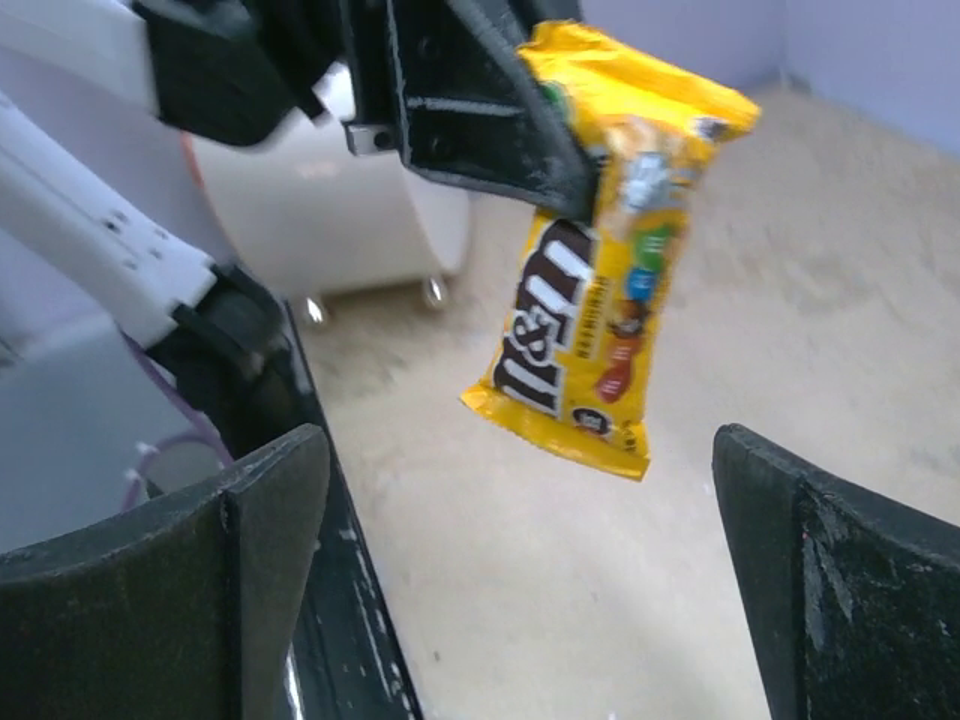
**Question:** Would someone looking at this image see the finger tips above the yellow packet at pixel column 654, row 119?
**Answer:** No

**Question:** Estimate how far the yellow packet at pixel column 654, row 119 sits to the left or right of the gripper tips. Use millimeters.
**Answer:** 32 mm to the right

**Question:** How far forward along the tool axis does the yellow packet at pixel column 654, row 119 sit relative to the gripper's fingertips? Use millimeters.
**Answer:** Approx. 62 mm

